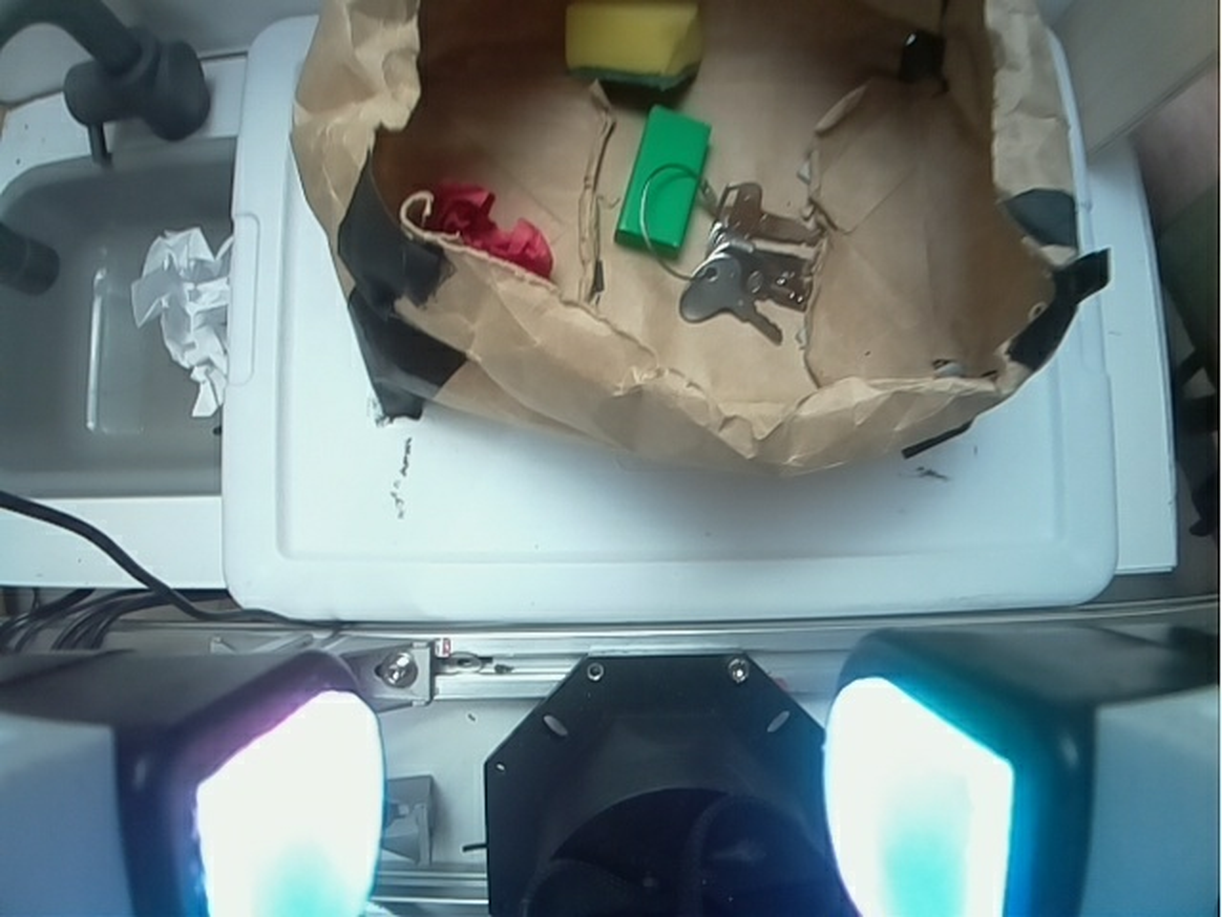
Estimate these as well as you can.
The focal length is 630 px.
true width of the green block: 1.2 inches
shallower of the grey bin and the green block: The green block
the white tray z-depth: 11.2 inches
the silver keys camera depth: 11.2 inches
